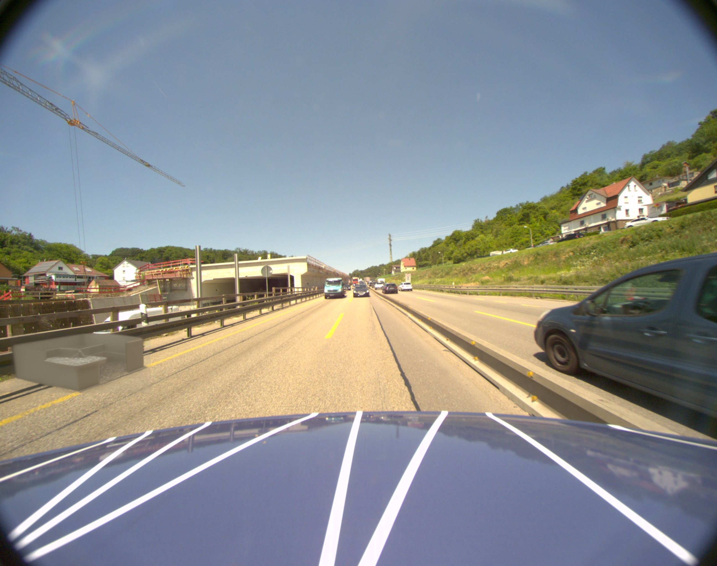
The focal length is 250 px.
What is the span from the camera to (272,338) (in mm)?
8152

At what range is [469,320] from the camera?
10.1 meters

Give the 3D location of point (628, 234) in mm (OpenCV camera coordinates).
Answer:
(32227, -6116, 30261)

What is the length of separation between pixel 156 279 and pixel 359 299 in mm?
35474

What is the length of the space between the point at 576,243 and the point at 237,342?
51104mm

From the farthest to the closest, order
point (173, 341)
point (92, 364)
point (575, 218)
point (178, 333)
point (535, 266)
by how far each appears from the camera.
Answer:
point (575, 218) > point (535, 266) > point (173, 341) > point (178, 333) > point (92, 364)

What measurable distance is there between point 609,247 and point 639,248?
5.22 meters

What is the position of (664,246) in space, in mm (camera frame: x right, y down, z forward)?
(27825, -3545, 22977)

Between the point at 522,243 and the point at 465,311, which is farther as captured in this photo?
the point at 522,243

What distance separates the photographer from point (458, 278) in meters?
63.1

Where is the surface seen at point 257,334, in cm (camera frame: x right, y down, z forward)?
(-368, 174, 908)

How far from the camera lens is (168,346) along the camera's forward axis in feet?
25.2

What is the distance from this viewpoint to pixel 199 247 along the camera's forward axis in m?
16.0

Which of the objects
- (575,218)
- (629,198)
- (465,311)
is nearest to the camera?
(465,311)

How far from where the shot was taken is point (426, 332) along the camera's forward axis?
25.0 ft

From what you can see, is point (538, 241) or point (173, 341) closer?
point (173, 341)

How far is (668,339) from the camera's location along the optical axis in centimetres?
258

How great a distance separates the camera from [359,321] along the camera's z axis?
10946 millimetres

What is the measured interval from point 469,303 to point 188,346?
15.8 meters

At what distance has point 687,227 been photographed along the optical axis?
77.9 ft

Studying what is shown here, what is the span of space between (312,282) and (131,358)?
43.5 m

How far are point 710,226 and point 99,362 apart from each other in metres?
40.8

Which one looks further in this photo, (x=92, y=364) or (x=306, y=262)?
(x=306, y=262)
